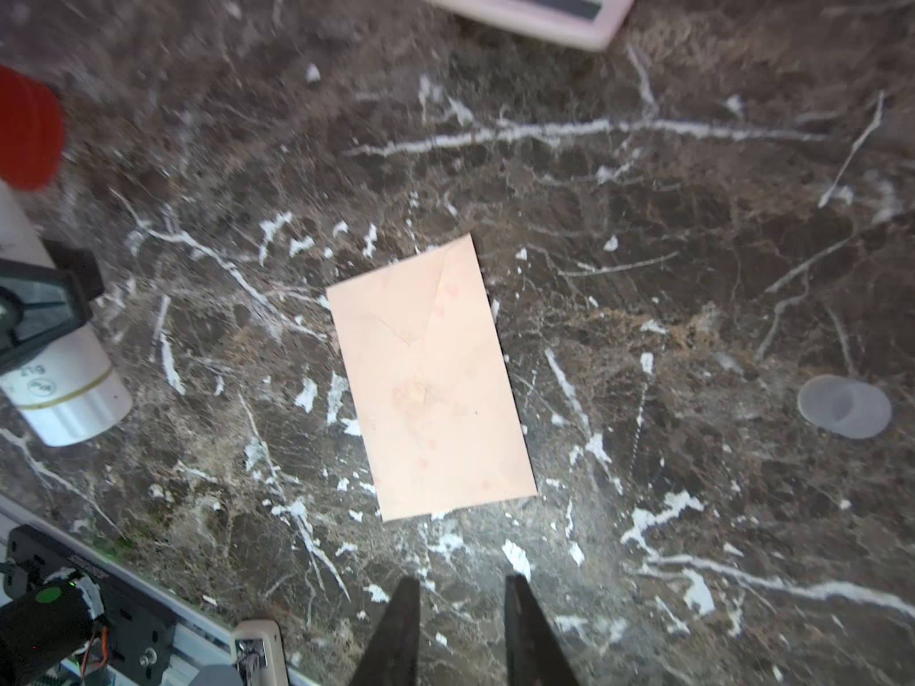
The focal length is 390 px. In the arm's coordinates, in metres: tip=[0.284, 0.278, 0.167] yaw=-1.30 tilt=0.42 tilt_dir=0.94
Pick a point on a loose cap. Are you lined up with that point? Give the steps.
Loose cap: at (843, 406)
Spot straight below the gripper: (520, 391)
Error right in the picture ~ 0.161 m
Error up in the picture ~ 0.008 m (measured in the arm's xy plane; from this camera angle, the point appears below the landing spot)
Picture right, in the arm's axes = (cos(yaw), sin(yaw)) = (cos(-1.30), sin(-1.30)) = (0.267, -0.964)
Picture up, in the arm's axes = (-sin(yaw), cos(yaw)) = (0.964, 0.267)
Move = error right * picture right + error up * picture up = 0.161 * (0.267, -0.964) + 0.008 * (0.964, 0.267) = (0.051, -0.153) m
New position = tip + move = (0.284, 0.278) + (0.051, -0.153) = (0.335, 0.125) m
Length of the move = sqrt(0.051**2 + (-0.153)**2) = 0.161 m
Lined up (within 0.02 m)? 0.161 >= 0.02, so no
